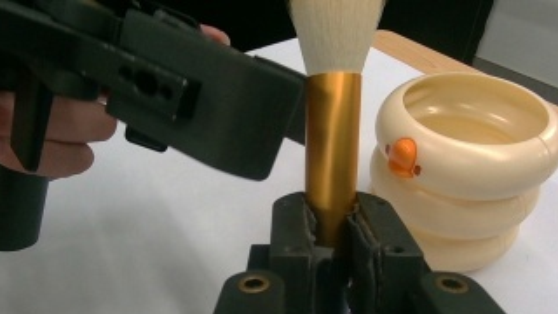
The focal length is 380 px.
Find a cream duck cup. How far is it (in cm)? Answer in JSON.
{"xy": [461, 164], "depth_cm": 18.6}
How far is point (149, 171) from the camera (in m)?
0.335
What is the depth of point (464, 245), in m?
0.224
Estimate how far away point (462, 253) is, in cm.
22.8
